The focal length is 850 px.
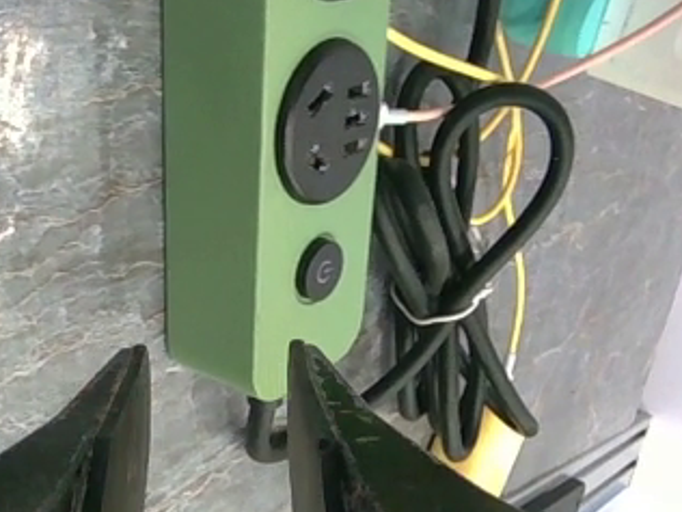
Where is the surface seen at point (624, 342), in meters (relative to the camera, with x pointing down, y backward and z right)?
(0.061, -0.627, 0.198)

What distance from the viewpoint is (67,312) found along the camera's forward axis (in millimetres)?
178

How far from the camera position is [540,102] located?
25.0 cm

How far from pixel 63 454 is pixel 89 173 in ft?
0.306

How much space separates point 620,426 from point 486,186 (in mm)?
424

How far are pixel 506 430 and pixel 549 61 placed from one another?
0.154m

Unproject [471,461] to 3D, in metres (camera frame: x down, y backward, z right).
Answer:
(0.086, -0.362, 0.053)

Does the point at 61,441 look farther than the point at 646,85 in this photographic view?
No

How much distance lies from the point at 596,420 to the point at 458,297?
1.275 ft

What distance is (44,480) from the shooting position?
0.084m

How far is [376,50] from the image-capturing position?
0.645ft

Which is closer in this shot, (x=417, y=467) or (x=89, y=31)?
(x=417, y=467)

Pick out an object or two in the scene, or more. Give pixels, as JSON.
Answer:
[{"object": "coiled black cable", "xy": [462, 286]}]

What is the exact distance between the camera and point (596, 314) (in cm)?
53.9

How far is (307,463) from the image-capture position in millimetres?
108

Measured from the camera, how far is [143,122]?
18.2cm

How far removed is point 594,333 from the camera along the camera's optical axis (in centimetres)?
54.8

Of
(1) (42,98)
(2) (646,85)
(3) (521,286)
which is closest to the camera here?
(1) (42,98)
